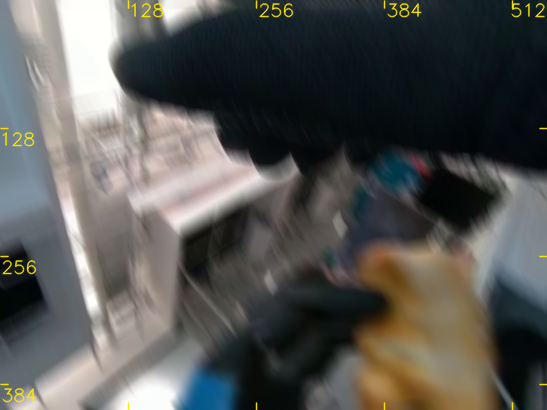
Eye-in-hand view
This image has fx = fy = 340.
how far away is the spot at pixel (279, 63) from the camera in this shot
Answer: ~3in
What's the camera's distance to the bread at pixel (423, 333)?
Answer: ~6in
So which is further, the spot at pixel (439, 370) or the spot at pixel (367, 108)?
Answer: The spot at pixel (439, 370)
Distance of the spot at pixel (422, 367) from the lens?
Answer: ~6in
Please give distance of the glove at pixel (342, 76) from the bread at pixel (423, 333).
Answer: ~5in
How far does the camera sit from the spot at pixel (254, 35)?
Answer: ~3in
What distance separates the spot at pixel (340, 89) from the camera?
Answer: ~3in
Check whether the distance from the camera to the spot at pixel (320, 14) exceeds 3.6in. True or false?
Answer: False
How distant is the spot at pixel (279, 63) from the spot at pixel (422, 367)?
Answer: ~5in
